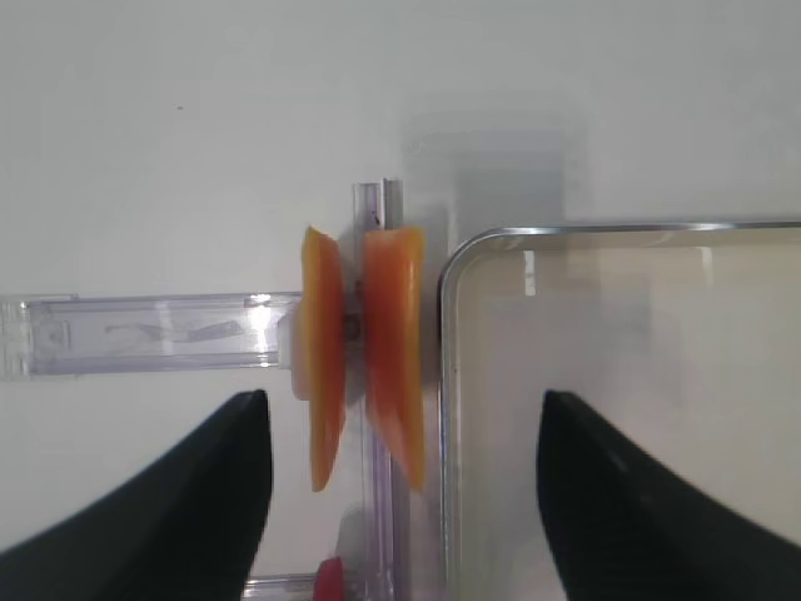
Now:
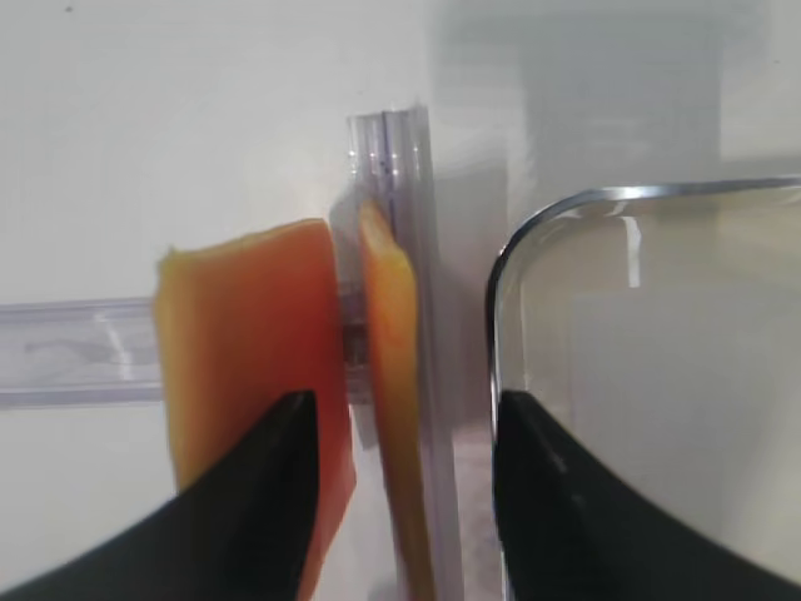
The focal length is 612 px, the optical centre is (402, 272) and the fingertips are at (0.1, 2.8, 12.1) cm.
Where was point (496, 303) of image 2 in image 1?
[442, 297]
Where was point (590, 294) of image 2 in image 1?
[500, 299]
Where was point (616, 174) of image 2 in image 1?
[513, 225]
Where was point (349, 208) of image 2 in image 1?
[349, 241]
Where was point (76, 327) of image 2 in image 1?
[146, 314]
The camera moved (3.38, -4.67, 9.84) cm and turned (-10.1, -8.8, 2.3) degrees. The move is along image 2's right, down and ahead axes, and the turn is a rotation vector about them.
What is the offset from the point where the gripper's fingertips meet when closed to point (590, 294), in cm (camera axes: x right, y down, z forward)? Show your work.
Match in image 1: (500, 299)
Lens distortion: small
Corrected for the turn = (500, 299) rotated by (10.1, 8.8, -2.3) degrees = (600, 183)
Shift in y = 183 - 294 = -111 px
Pixels from centre = 183 - 272 = -89 px
Depth = (focal length * move down - pixels from centre * move ahead) / shift = (612 * (-4.67) - (-89) * 9.84) / (-111) = (-2858.04 - (-875.76)) / (-111) = -1982.28 / (-111) = 17.9 cm
Right of the camera = (x - centre x) * depth / focal length = (590 - 402) * 17.9 / 612 = 5.5 cm
Down from the camera = (y - centre y) * depth / focal length = (294 - 272) * 17.9 / 612 = 0.6 cm
Offset = (right, down, depth) - fingertips = (5.5, 0.6, 17.9) - (0.1, 2.8, 12.1) = (5.4, -2.2, 5.8) cm
Would closing now pinch that exact spot? no
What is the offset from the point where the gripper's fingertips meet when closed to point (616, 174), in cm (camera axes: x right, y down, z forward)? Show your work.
Match in image 1: (513, 225)
Lens distortion: small
Corrected for the turn = (513, 225) rotated by (10.1, 8.8, -2.3) degrees = (615, 102)
Shift in y = 102 - 174 = -72 px
Pixels from centre = 102 - 272 = -170 px
Depth = (focal length * move down - pixels from centre * move ahead) / shift = (612 * (-4.67) - (-170) * 9.84) / (-72) = (-2858.04 - (-1672.8)) / (-72) = -1185.24 / (-72) = 16.5 cm
Right of the camera = (x - centre x) * depth / focal length = (616 - 402) * 16.5 / 612 = 5.8 cm
Down from the camera = (y - centre y) * depth / focal length = (174 - 272) * 16.5 / 612 = -2.6 cm
Offset = (right, down, depth) - fingertips = (5.8, -2.6, 16.5) - (0.1, 2.8, 12.1) = (5.7, -5.4, 4.4) cm
Would closing now pinch that exact spot? no
